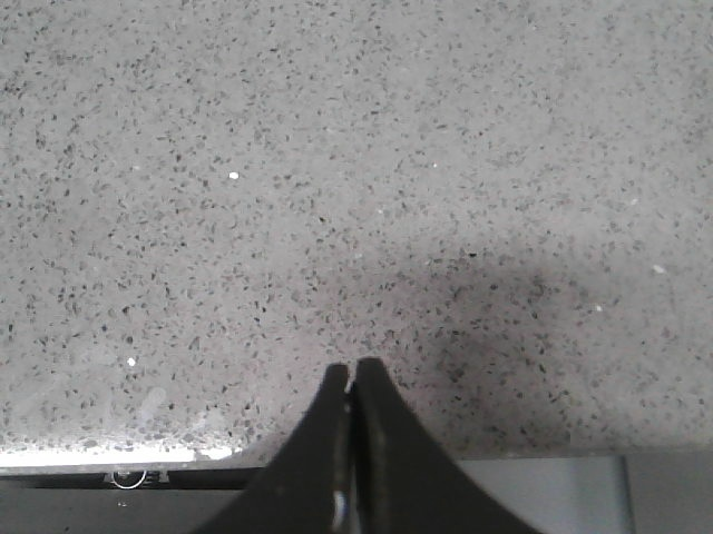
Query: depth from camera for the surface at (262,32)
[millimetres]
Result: 234
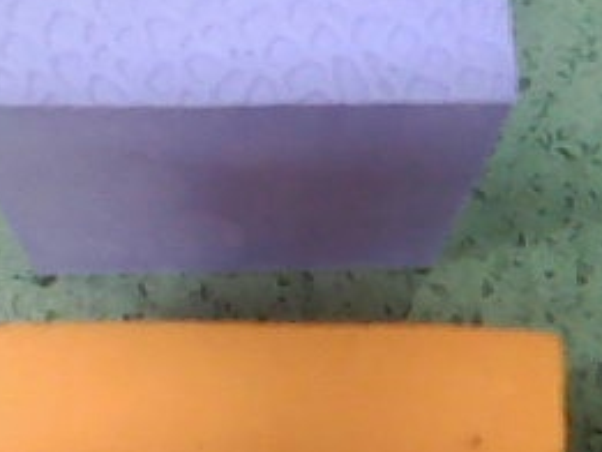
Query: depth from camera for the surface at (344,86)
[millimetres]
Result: 117
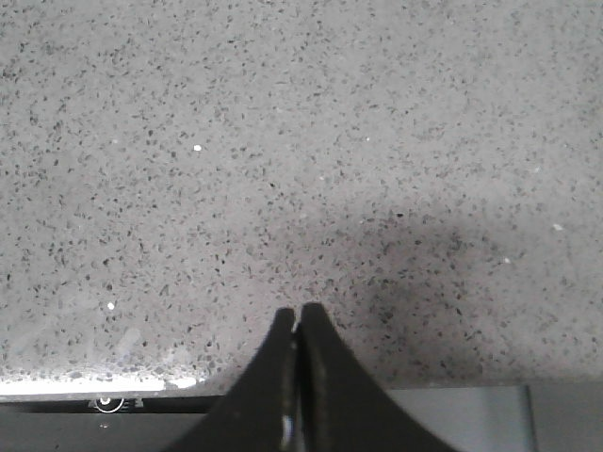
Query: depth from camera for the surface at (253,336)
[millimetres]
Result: 199
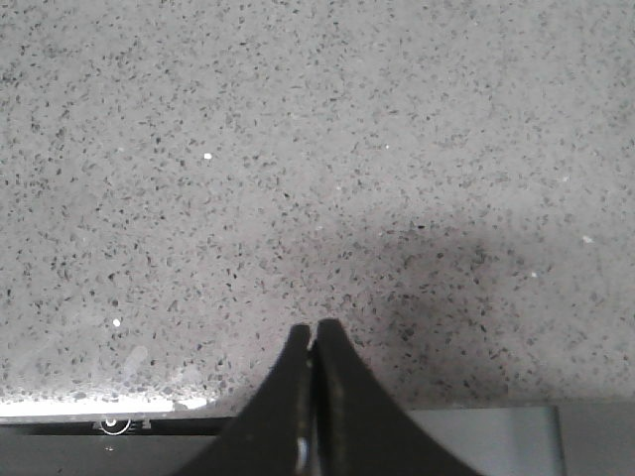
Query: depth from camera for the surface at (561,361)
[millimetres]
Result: 204
